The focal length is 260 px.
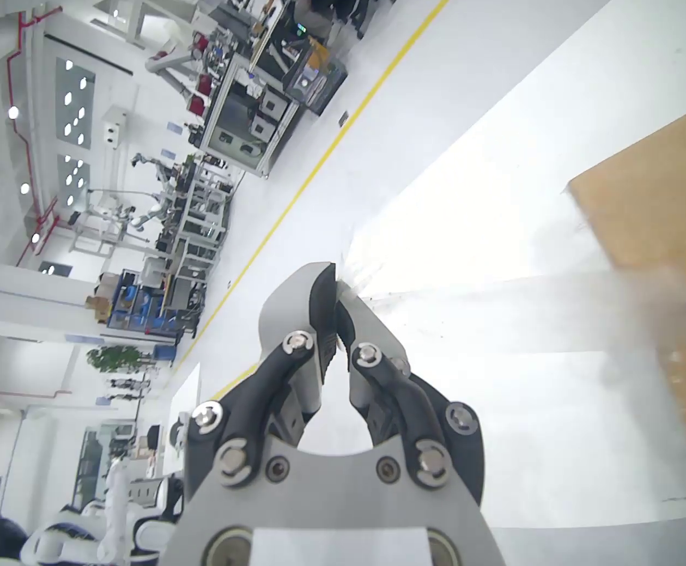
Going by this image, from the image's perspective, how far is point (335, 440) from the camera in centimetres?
140.3

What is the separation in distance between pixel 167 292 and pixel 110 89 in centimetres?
405.5

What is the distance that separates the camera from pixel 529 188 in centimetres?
37.6

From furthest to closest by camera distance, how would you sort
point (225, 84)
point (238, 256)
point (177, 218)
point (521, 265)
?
1. point (177, 218)
2. point (238, 256)
3. point (225, 84)
4. point (521, 265)

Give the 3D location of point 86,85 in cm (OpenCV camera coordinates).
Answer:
(-492.1, -379.9, 436.9)

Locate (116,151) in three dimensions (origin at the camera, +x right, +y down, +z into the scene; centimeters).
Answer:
(-460.5, -267.7, 490.4)

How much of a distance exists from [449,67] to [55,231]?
7384 millimetres

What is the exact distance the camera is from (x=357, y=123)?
1.93 m

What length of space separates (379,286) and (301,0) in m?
2.95

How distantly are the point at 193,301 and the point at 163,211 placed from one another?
1.70 meters

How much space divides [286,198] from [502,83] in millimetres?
2035

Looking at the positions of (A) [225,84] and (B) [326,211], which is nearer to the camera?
(B) [326,211]

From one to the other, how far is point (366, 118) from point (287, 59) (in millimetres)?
1250

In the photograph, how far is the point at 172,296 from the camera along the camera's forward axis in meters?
4.71

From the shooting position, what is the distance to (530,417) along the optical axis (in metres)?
0.32

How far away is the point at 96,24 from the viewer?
372.0cm

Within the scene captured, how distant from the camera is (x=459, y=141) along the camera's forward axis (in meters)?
0.49

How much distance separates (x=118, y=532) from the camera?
3.367 feet

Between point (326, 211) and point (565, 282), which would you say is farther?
point (326, 211)

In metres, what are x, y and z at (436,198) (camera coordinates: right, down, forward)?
(0.180, -0.162, 0.501)

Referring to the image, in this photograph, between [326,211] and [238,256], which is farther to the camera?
[238,256]

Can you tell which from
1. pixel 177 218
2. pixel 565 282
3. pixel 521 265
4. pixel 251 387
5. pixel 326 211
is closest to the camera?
pixel 251 387

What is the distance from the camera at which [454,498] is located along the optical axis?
54 millimetres
